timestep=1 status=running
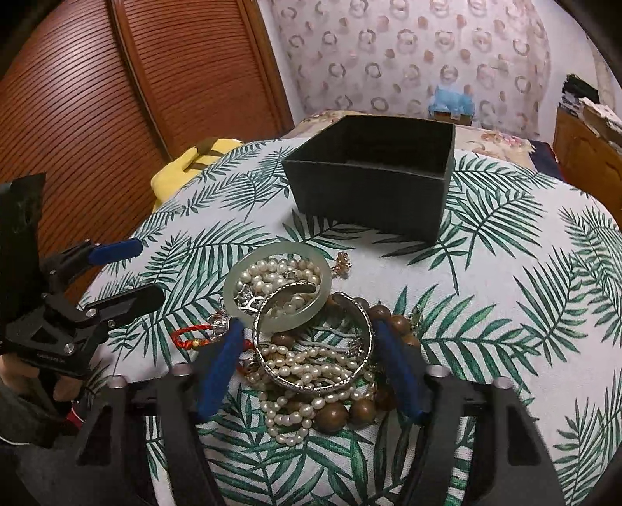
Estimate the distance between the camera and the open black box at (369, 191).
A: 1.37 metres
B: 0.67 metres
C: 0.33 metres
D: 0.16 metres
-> D
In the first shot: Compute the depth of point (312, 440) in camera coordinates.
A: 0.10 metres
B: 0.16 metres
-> A
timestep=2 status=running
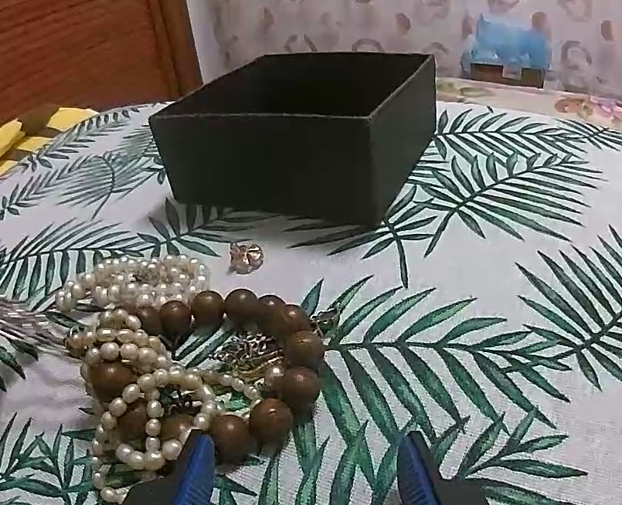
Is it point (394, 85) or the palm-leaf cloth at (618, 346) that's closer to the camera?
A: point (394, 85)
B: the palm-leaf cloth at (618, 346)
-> B
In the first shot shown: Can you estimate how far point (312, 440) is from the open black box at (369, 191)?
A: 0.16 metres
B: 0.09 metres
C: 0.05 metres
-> A
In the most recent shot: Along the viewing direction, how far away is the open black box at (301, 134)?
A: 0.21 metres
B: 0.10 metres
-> A
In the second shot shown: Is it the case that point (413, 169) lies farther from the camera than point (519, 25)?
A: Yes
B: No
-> B
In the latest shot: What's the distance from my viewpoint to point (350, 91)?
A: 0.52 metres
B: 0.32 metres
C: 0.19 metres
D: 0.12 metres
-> B
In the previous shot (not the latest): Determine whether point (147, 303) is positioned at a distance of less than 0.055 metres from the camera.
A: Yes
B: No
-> B
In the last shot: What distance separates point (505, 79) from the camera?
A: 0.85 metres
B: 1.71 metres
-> B
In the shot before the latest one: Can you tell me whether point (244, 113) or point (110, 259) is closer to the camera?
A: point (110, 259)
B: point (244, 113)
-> A
